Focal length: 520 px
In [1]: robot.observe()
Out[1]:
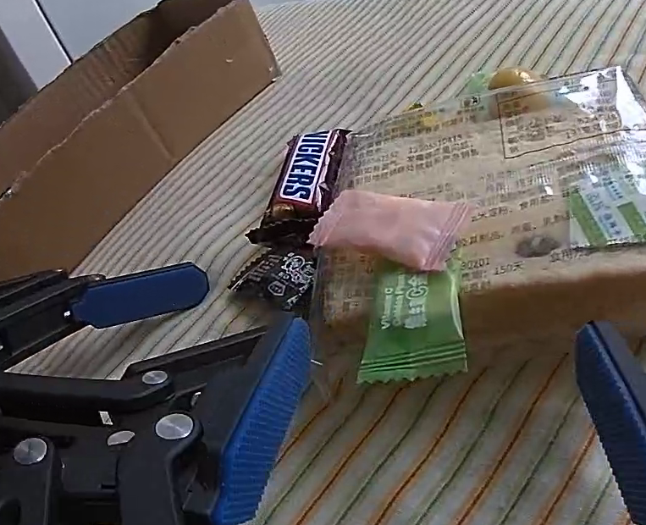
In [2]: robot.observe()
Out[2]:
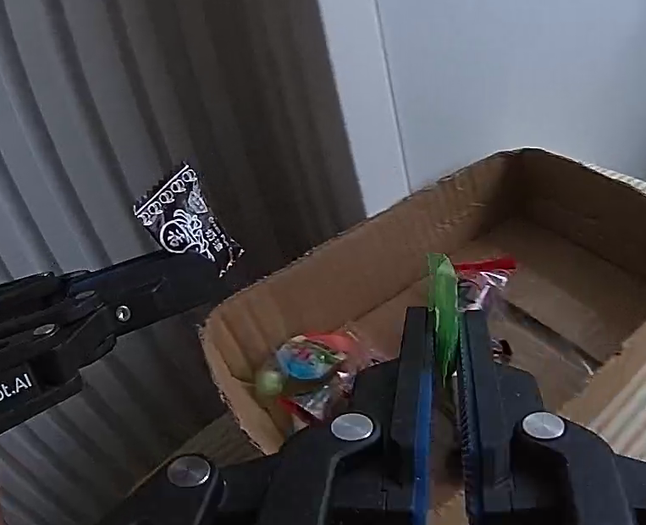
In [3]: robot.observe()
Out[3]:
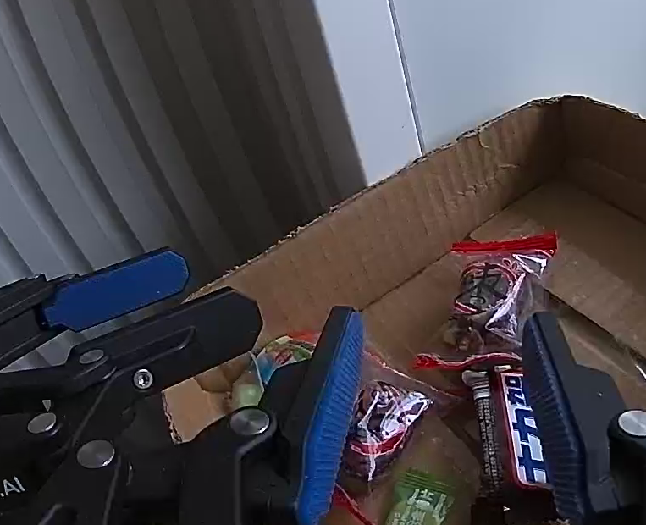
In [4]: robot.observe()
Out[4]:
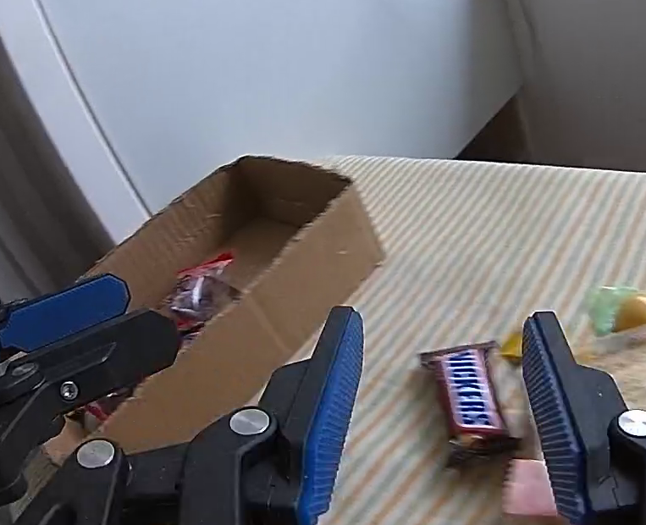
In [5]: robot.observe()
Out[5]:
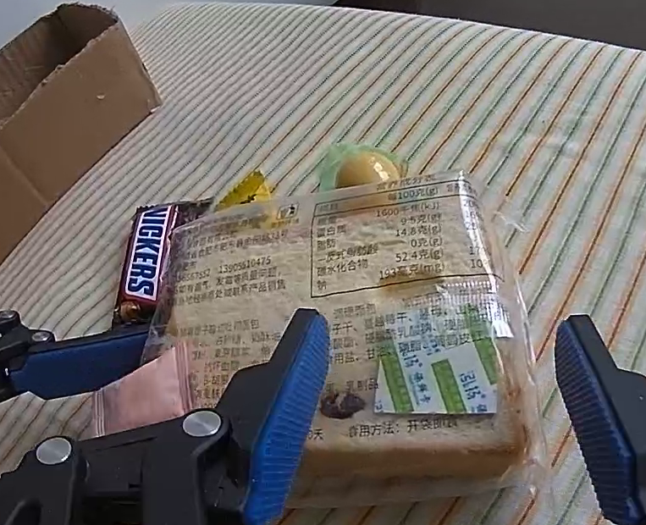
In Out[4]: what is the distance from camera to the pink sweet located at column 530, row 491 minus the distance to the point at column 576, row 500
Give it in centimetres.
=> 9.4 centimetres.
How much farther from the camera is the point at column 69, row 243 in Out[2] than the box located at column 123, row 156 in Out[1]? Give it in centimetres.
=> 9.1 centimetres.
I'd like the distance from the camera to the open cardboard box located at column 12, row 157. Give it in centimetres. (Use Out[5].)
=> 25.1 centimetres.
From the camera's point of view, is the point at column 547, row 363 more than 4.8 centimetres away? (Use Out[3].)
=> Yes.
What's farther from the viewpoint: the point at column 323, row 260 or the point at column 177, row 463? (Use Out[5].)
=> The point at column 323, row 260.
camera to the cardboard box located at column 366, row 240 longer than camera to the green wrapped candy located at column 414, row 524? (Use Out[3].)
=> Yes.
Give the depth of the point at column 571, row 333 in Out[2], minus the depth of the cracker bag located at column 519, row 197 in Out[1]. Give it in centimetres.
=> 15.4 centimetres.
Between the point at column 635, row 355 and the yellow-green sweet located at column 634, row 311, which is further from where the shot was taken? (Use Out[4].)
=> The yellow-green sweet located at column 634, row 311.
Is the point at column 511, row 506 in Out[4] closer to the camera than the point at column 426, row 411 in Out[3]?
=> Yes.
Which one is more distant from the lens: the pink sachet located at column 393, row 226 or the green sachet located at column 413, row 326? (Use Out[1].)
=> The pink sachet.
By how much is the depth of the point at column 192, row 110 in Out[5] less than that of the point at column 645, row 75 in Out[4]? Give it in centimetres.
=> 30.7 centimetres.
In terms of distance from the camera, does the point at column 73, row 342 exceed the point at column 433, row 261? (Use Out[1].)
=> Yes.
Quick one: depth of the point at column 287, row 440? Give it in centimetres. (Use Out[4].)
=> 8.2 centimetres.
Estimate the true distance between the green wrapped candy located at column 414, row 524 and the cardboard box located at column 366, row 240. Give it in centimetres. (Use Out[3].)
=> 13.8 centimetres.
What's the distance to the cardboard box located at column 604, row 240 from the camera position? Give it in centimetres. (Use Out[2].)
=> 31.5 centimetres.
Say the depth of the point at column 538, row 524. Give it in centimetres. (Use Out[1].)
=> 10.8 centimetres.
